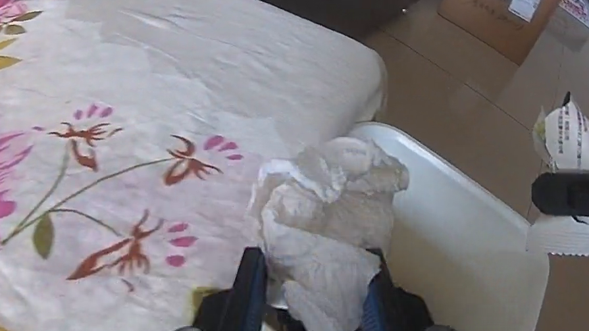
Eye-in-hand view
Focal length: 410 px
Input: how wide would u say the white tissue at (320,207) is
A) 4 centimeters
B) 2 centimeters
Output: A
Input: Estimate the actual length of the white tissue at (320,207).
A) 6 centimeters
B) 12 centimeters
Output: A
Input: Estimate how far from the lens the white tissue at (320,207) is.
A) 8 centimeters
B) 12 centimeters
C) 3 centimeters
D) 5 centimeters
Output: B
